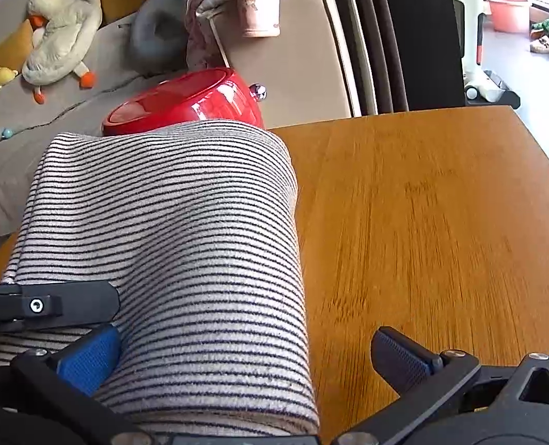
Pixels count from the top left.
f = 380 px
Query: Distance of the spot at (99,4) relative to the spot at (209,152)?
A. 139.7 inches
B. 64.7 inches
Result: B
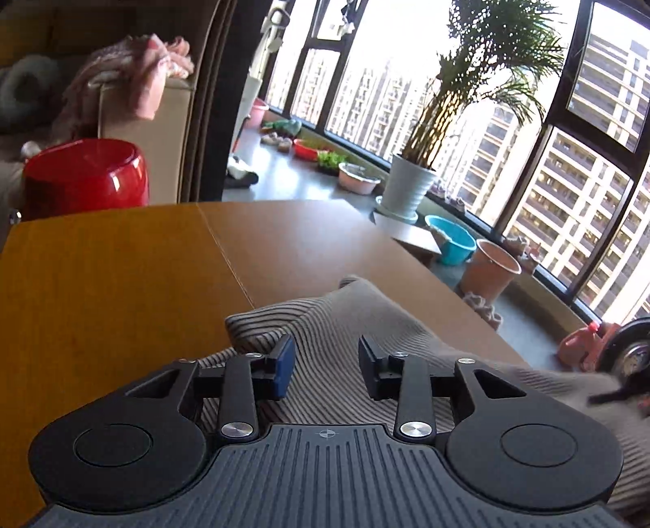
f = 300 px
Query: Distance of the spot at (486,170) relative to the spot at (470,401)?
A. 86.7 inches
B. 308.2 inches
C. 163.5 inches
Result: A
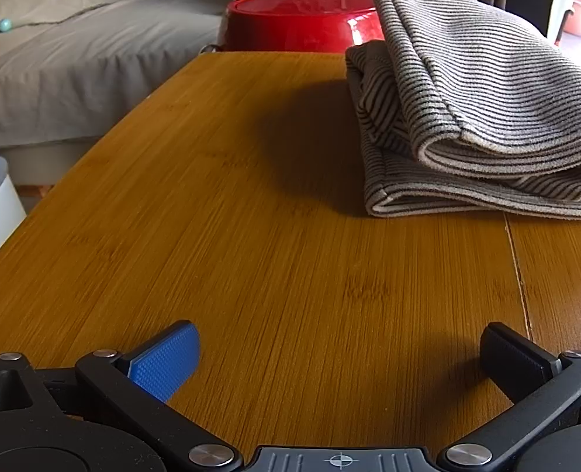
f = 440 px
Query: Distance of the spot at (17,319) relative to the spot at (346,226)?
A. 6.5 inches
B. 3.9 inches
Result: A
